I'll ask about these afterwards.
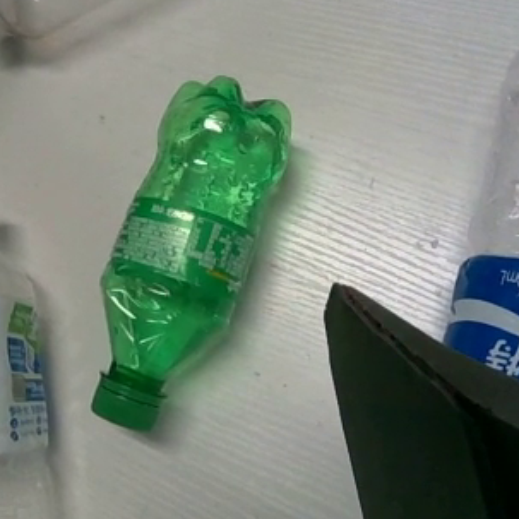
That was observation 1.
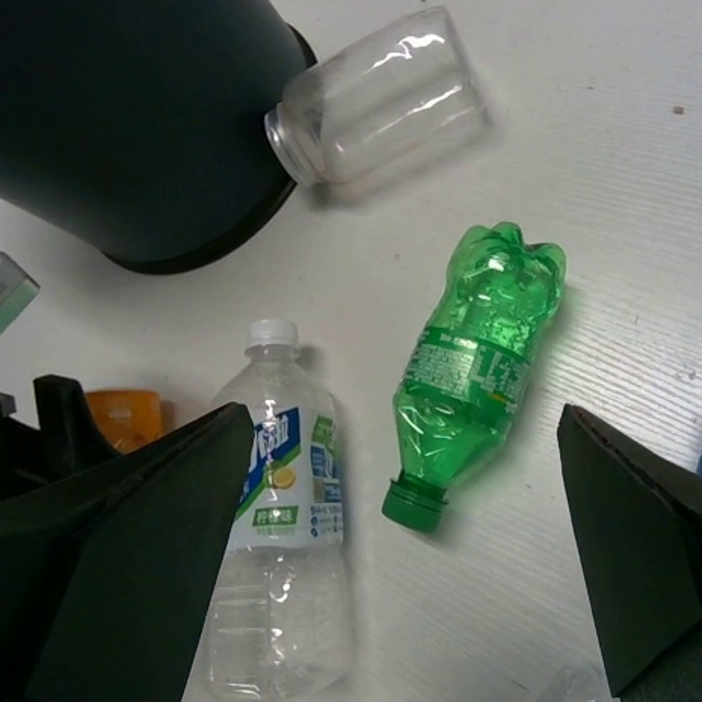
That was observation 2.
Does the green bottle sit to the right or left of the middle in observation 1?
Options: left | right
left
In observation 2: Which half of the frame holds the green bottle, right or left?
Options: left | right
right
